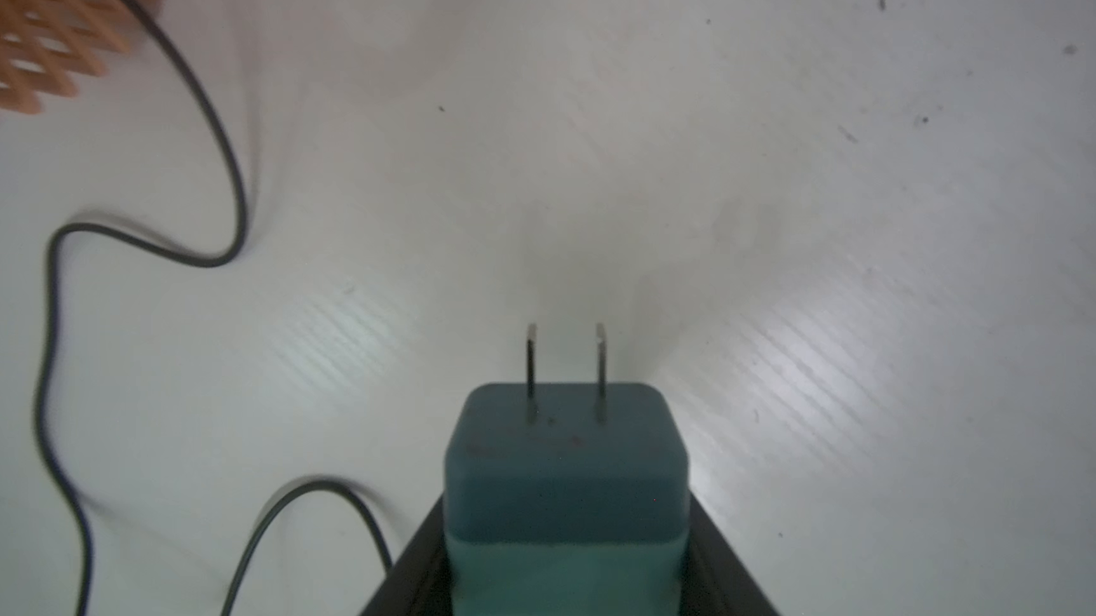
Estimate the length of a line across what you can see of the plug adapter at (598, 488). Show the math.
True span ≈ 3.9 cm
Edges: (443, 488), (689, 488)
Apparent span = 689 - 443 = 246 px
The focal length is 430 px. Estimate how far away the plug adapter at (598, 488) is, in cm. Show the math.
Depth = focal length × true span / apparent span = 430 × 3.9 / 246 = 6.8 cm
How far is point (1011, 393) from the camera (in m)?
0.115
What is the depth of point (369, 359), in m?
0.144
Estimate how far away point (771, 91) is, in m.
0.115
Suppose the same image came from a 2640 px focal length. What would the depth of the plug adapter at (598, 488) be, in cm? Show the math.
Depth = focal length × true span / apparent span = 2640 × 3.9 / 246 = 41.9 cm
